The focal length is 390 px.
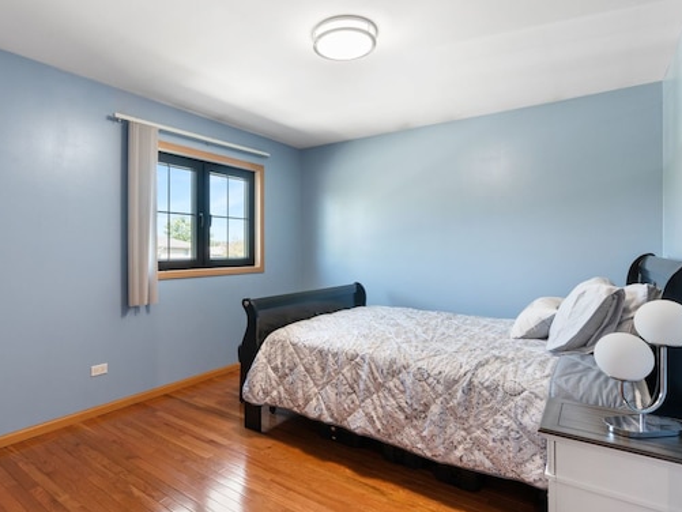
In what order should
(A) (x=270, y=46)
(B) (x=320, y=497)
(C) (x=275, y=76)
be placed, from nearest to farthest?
(B) (x=320, y=497) → (A) (x=270, y=46) → (C) (x=275, y=76)

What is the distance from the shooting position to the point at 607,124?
3201 millimetres

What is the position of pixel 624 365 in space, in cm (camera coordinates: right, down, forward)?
(84, 33, 125)

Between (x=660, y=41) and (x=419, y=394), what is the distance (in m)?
2.48

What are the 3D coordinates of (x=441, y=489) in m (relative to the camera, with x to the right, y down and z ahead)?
(0.50, 1.18, 2.01)

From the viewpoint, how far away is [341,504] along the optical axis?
185cm

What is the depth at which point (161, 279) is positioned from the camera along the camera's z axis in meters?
3.16

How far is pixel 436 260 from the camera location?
154 inches

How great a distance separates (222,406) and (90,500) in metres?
1.21

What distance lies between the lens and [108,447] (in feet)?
7.44

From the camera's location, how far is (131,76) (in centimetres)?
264

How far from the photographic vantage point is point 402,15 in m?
2.06

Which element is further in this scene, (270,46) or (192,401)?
(192,401)

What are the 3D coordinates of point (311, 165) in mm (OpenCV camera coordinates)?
(-384, -1101, 4730)

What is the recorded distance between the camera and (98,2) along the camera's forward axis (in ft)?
5.97

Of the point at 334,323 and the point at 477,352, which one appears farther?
the point at 334,323

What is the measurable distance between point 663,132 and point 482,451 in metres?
2.68

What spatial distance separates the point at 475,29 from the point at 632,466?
2121mm

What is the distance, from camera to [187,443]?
2.36 metres

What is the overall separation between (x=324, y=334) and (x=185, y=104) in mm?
2269

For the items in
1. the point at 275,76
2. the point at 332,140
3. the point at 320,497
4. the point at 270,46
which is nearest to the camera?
the point at 320,497

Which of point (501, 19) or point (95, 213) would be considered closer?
point (501, 19)

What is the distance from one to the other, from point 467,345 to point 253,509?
1.43 m
